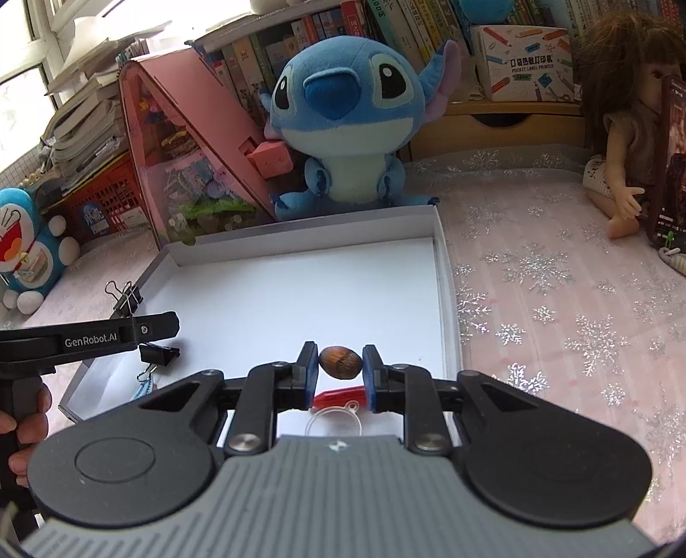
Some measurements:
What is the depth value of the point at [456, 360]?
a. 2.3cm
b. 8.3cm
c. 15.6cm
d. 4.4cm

c

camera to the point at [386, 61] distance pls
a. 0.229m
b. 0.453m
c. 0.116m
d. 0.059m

a

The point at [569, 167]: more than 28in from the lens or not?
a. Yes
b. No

b

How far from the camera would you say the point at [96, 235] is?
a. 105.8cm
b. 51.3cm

b

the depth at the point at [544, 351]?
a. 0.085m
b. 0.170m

b

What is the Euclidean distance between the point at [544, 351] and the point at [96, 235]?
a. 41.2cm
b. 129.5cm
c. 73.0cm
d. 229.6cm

c

